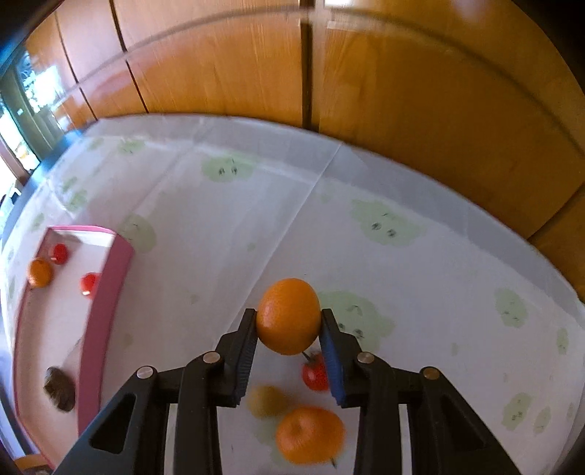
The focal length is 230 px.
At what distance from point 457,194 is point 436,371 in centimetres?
22.9

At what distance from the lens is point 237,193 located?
0.203 meters

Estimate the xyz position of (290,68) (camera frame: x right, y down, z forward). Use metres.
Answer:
(0.002, -0.217, 0.195)

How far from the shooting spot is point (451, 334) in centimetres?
14.0

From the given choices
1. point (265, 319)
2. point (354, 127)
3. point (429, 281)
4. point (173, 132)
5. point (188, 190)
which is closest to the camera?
point (265, 319)

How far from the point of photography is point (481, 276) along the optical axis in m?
0.158

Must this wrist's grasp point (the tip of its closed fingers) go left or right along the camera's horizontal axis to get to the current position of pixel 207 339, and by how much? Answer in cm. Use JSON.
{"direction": "left", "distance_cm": 5.9}

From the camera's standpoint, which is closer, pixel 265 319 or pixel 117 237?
pixel 265 319

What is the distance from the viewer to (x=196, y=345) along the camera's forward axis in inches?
5.69

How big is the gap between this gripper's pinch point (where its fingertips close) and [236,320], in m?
0.046

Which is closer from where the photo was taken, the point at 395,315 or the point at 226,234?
the point at 395,315

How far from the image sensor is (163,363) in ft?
0.449

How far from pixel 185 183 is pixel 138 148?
0.502 feet

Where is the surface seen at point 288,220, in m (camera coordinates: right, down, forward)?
(0.000, -0.030, 0.188)

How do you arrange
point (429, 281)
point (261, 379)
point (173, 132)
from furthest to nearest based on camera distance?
1. point (173, 132)
2. point (429, 281)
3. point (261, 379)

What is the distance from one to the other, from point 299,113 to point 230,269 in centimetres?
21.8

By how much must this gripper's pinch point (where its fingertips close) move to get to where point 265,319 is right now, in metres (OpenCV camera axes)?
(-0.012, -0.006, -0.026)

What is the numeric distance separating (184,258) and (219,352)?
0.116 meters

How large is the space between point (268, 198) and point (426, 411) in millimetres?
192

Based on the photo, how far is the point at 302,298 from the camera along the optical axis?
106 mm

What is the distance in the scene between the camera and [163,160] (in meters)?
0.236

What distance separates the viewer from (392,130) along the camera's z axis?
0.687 ft

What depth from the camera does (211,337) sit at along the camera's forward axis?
0.483 feet

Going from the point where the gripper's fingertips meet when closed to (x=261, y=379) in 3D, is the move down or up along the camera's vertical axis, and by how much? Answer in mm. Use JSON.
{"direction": "down", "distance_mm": 47}

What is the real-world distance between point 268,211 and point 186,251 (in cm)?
7.9

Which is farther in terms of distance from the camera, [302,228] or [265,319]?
[302,228]

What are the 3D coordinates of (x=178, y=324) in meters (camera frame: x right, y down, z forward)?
(-0.083, 0.053, 0.151)
